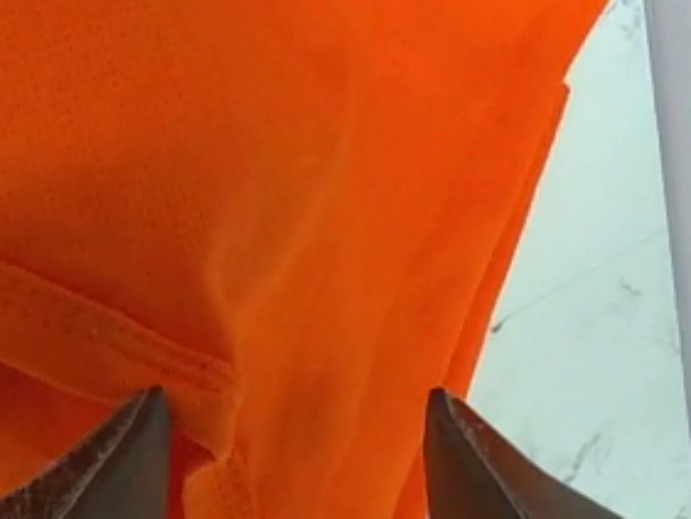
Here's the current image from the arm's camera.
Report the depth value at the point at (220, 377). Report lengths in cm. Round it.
18

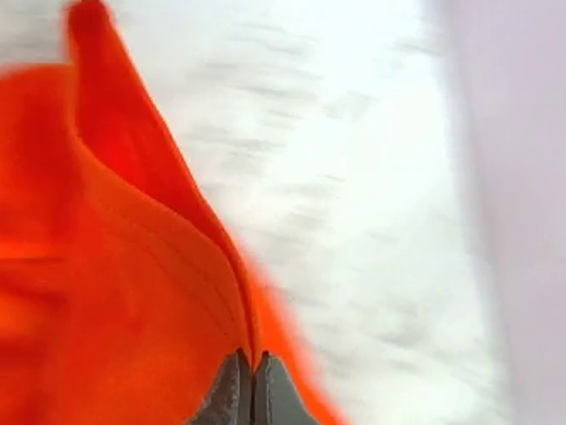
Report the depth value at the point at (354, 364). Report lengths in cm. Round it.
38

